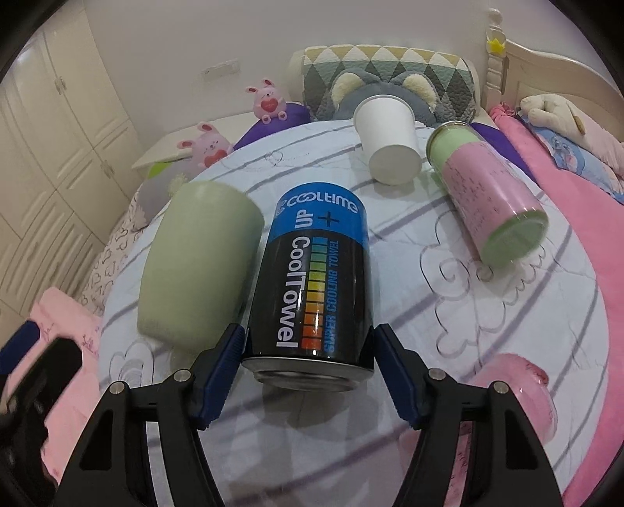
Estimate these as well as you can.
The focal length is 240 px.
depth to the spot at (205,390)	6.7 centimeters
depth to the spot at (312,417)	12.1 centimeters
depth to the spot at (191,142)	45.0 centimeters
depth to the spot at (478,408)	5.6 centimeters
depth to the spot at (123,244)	94.3 centimeters
